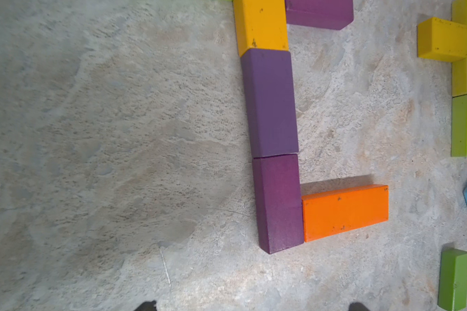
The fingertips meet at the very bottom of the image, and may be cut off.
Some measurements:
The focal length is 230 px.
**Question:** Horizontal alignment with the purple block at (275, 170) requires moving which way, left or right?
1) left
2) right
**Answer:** 2

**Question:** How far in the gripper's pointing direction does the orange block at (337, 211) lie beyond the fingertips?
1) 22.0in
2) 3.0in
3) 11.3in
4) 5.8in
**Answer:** 2

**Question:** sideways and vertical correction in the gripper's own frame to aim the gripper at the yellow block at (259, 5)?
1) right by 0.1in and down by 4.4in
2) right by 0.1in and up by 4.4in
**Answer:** 2

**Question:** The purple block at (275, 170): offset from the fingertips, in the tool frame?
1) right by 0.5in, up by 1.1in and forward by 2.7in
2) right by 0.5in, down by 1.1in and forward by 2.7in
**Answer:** 1

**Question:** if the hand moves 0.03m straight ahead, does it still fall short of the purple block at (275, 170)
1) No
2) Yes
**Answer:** 2

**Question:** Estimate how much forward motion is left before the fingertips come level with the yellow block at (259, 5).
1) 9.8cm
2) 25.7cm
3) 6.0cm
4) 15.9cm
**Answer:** 1

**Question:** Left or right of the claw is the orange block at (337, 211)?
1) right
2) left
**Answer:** 1

